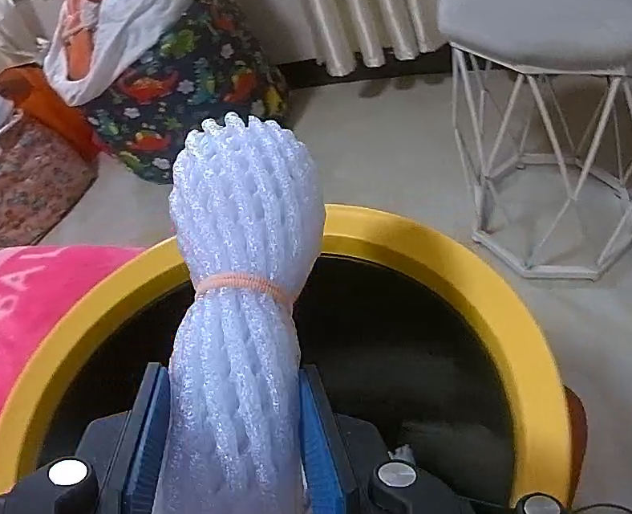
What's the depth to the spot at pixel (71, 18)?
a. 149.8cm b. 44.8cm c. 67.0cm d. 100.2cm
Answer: d
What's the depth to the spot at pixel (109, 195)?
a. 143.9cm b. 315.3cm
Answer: a
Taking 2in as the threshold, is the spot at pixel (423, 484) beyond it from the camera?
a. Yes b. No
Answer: a
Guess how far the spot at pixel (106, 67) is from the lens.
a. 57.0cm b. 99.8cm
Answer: b
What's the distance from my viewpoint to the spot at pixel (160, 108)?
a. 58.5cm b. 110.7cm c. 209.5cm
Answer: b
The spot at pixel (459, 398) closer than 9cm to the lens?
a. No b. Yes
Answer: a
